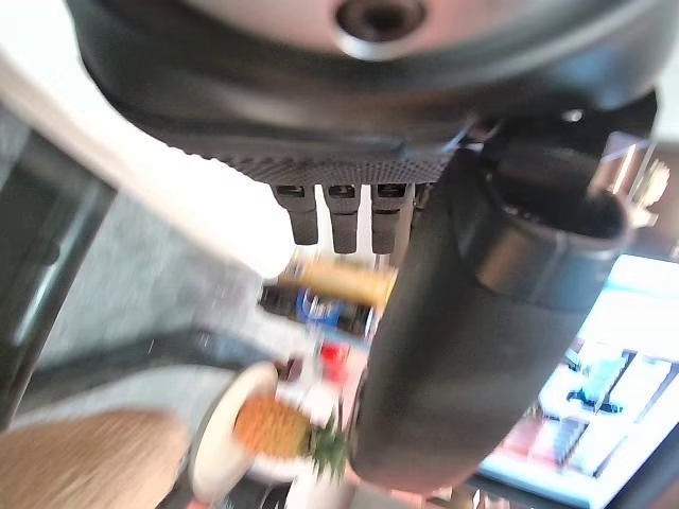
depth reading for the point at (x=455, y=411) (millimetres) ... 71
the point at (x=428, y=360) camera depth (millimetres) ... 66
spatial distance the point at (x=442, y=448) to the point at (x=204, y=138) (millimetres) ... 87
